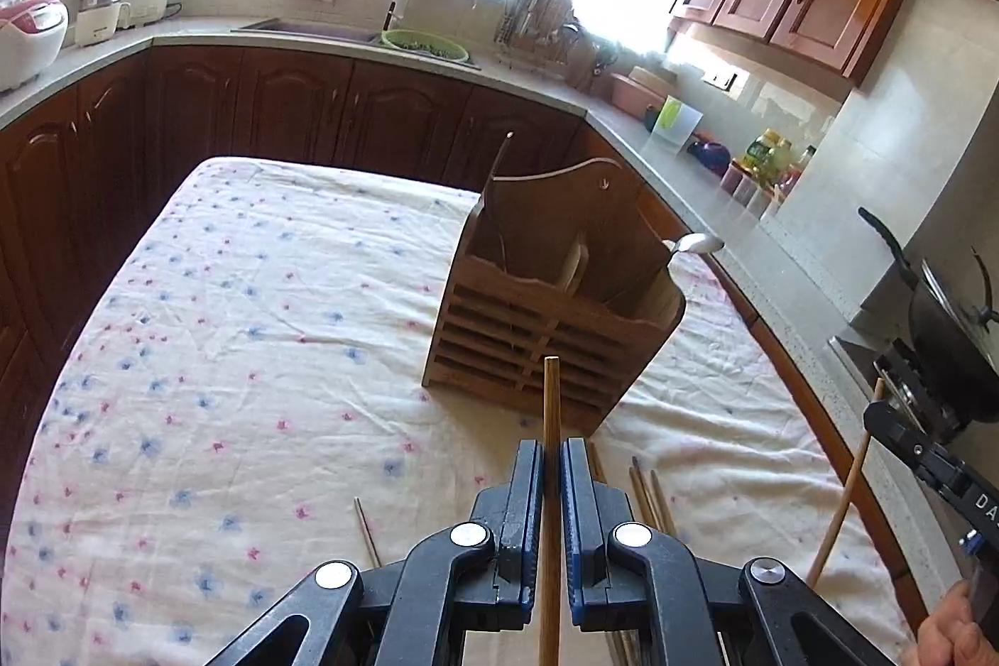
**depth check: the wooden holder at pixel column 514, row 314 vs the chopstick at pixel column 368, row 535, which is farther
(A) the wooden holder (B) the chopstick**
A

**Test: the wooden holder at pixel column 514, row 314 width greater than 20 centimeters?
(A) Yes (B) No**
B

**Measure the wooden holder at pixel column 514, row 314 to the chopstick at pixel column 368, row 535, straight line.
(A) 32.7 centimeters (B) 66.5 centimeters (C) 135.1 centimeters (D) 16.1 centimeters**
D

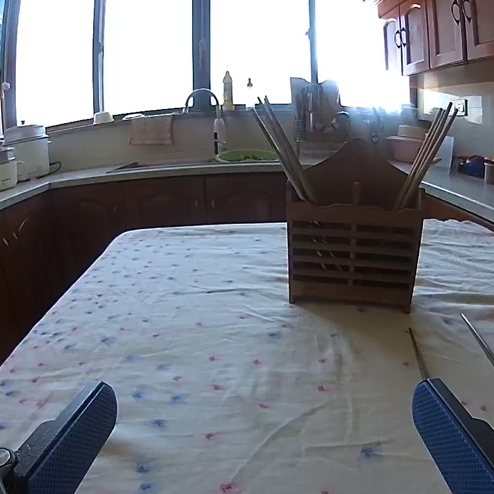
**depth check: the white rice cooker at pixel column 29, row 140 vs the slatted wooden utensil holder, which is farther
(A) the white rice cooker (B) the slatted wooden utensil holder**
A

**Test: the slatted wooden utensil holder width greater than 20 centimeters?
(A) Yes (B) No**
B

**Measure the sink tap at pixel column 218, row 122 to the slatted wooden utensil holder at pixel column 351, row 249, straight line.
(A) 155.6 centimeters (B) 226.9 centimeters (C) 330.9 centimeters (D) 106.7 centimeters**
A

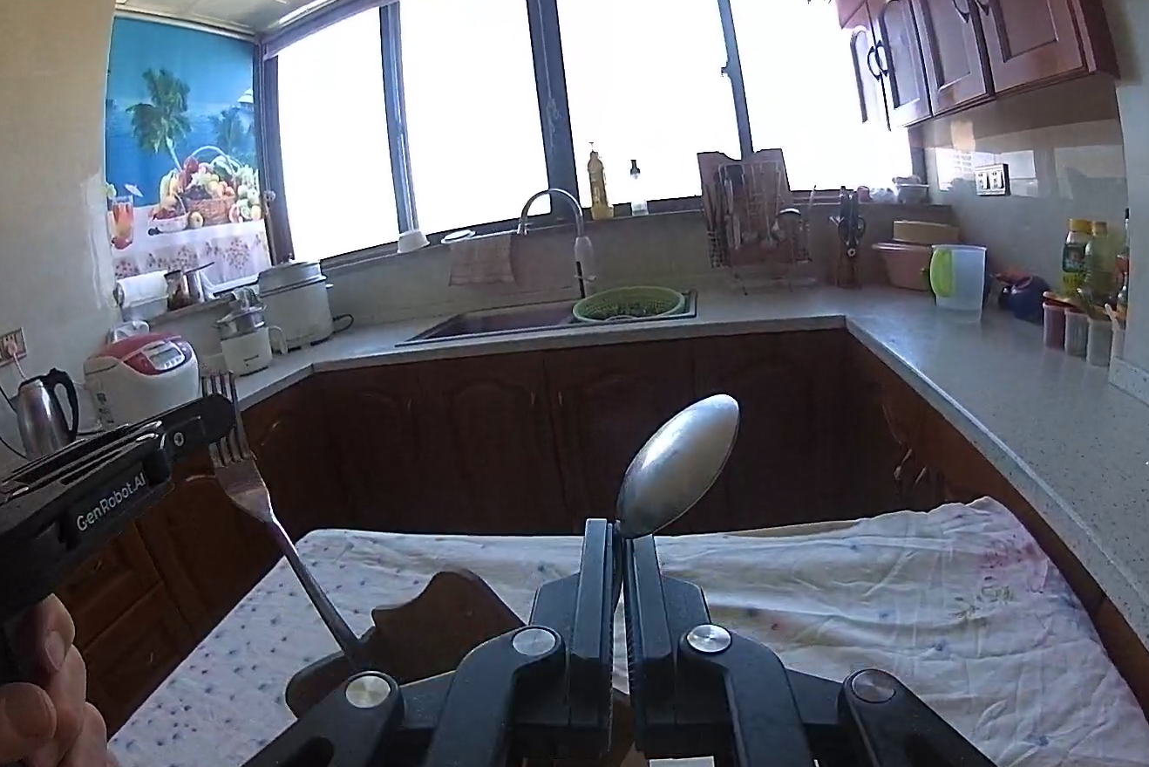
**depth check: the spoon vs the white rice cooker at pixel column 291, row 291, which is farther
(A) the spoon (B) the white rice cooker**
B

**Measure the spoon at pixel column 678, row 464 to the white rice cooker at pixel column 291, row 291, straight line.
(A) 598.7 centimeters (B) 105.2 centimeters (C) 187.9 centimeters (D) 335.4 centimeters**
C

